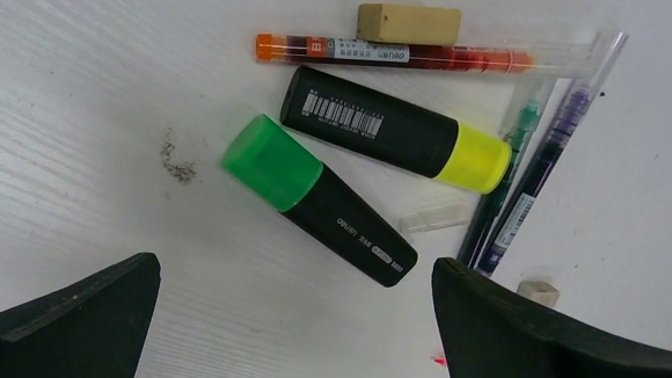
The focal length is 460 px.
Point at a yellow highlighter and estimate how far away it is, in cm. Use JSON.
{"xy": [395, 137], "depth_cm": 18.4}
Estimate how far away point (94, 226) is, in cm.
17.8
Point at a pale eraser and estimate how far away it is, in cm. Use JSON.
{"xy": [408, 24], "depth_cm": 16.0}
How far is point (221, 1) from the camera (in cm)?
15.9
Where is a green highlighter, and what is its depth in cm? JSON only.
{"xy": [319, 201], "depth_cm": 18.4}
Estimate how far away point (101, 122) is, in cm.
16.3
